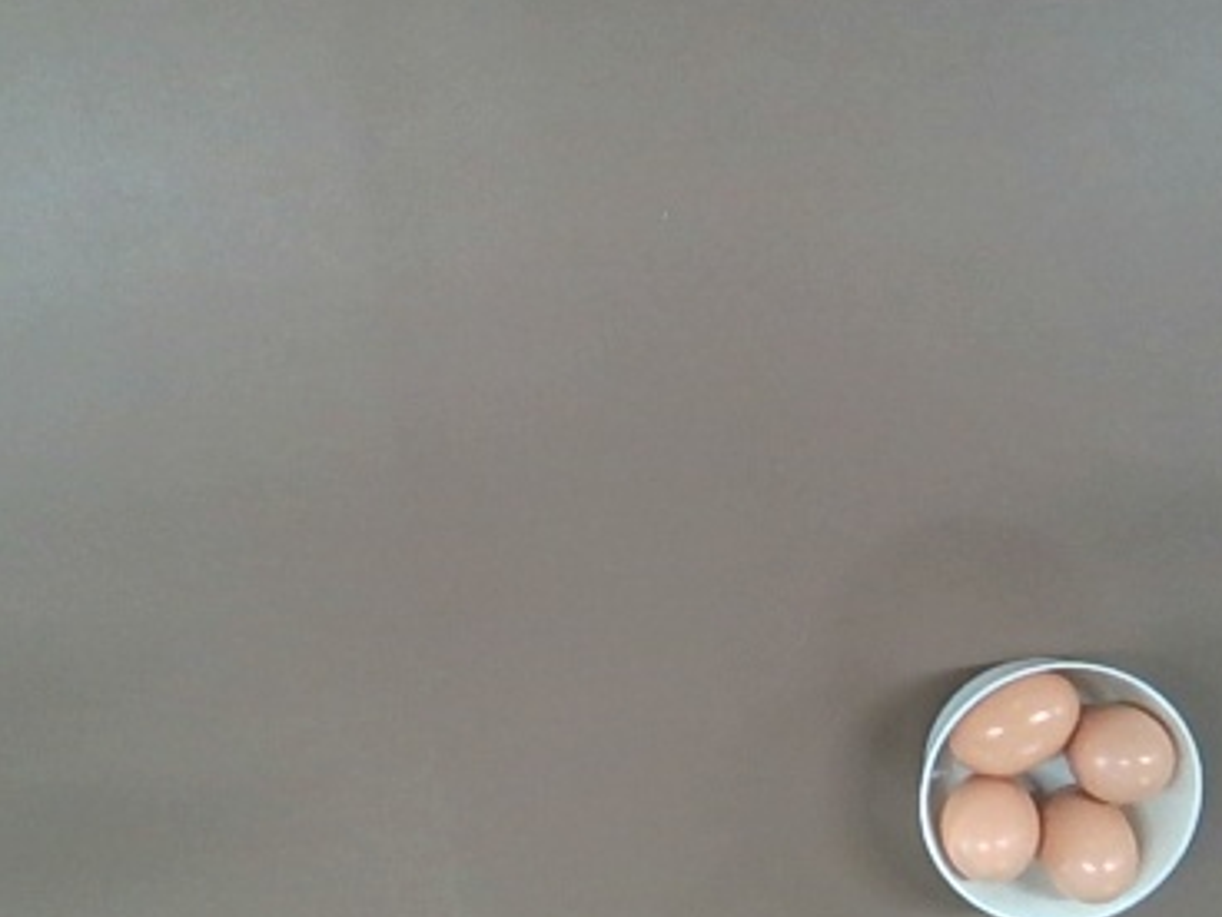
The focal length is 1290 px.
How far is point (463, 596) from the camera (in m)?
0.577
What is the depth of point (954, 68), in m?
0.534
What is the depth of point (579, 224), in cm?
54.7
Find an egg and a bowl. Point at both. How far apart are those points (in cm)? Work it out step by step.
Egg: pixel (1017, 725), depth ≈ 54.0 cm
Bowl: pixel (1167, 822), depth ≈ 54.9 cm
Difference in the image plane ≈ 8.0 cm
Depth difference = 54.9 - 54.0 = 0.9 cm
Straight-line distance = √(difference in the image plane² + depth difference²) = √(8.0² + 0.9²) = 8.1 cm
